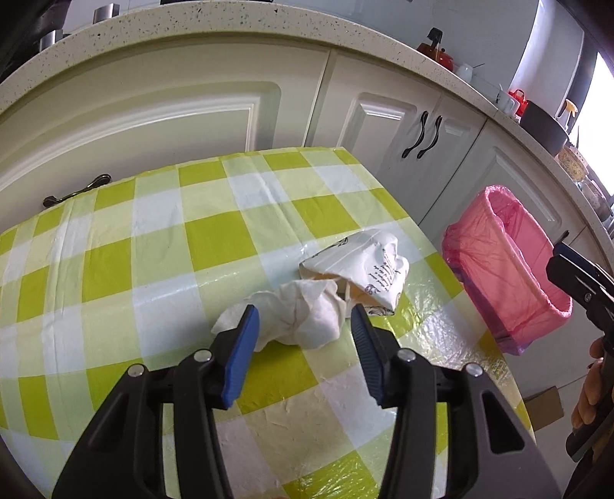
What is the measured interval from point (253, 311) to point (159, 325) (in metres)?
0.09

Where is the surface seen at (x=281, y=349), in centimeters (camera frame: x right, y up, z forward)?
(-1.7, -6.8, 15.6)

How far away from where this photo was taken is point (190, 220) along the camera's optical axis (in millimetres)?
206

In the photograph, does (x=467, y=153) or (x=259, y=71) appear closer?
(x=259, y=71)

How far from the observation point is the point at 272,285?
0.18m

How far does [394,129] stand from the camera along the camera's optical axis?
406 mm

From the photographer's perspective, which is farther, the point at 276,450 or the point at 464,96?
the point at 464,96

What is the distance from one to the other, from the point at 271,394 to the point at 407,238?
8.49 inches

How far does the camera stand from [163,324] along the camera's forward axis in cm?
14.5

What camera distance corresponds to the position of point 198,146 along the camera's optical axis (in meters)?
0.27

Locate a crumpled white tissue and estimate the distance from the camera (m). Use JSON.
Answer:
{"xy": [303, 318], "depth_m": 0.131}

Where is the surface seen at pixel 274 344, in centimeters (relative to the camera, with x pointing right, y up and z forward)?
(-2.2, -6.4, 15.7)

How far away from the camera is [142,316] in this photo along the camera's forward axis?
143 mm

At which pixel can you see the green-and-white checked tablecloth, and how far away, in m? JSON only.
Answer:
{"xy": [153, 249], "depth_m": 0.178}

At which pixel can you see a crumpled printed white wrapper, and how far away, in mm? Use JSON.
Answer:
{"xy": [365, 269], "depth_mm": 155}

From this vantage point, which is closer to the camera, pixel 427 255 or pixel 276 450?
pixel 276 450

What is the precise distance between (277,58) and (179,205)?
210 mm

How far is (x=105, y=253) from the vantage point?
0.16 metres

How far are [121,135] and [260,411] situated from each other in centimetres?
32.2

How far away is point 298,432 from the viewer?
0.401ft
